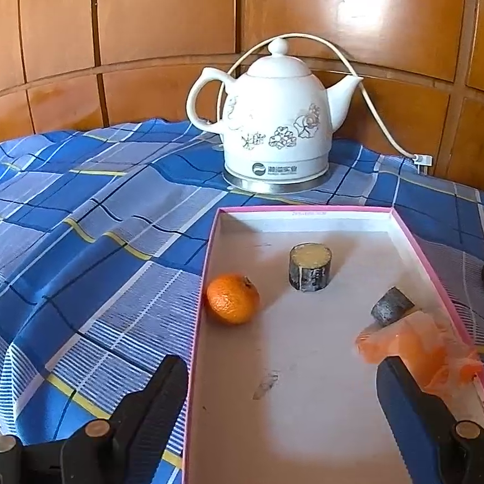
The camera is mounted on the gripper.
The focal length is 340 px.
distance between the dark cut cylinder at (310, 267) and the white flowered electric kettle at (279, 127) - 20 cm.
gripper opening for the dark cut cylinder - 3 cm.
the white flowered electric kettle or the pink-rimmed white tray farther away - The white flowered electric kettle.
